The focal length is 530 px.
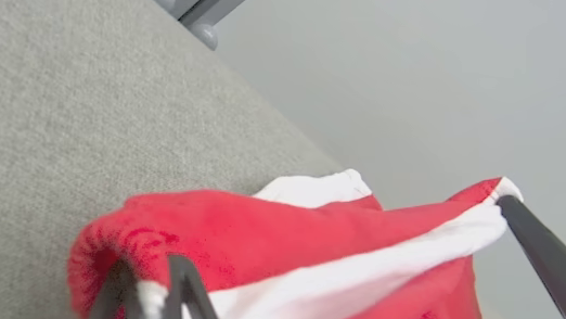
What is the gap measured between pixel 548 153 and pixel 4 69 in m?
0.785

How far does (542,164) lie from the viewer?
0.828 meters

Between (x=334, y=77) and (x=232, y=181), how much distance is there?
1.578ft

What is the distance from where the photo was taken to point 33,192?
145 mm

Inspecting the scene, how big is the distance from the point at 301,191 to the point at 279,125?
0.084m

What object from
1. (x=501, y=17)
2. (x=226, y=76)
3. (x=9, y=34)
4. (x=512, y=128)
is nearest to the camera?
(x=9, y=34)

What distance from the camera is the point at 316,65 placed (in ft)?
2.253

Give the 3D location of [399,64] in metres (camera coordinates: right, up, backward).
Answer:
(0.131, 0.109, -0.693)

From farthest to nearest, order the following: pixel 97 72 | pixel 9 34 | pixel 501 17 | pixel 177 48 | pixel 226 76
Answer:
pixel 501 17
pixel 226 76
pixel 177 48
pixel 97 72
pixel 9 34

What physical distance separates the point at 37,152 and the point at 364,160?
67.3cm

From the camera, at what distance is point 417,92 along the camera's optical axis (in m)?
0.724

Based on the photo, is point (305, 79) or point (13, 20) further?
point (305, 79)

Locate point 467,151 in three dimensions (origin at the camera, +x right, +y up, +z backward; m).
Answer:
(0.244, 0.007, -0.801)

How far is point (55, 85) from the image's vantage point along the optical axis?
0.584ft

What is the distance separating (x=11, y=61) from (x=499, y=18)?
596 millimetres

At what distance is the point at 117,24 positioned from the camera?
0.780 feet

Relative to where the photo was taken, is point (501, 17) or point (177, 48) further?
point (501, 17)

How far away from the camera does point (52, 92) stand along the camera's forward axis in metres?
0.174

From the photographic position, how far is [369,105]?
73.4cm

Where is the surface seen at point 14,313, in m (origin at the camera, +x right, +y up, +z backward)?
(-0.066, -0.038, -0.120)

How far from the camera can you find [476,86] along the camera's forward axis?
2.372 feet
